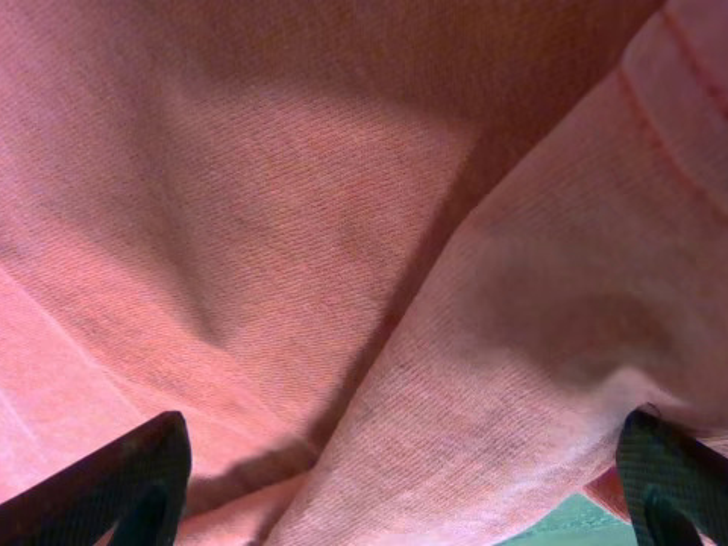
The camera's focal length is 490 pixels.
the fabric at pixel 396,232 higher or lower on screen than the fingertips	higher
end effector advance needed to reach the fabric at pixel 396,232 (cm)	1
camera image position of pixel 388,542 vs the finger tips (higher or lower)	lower
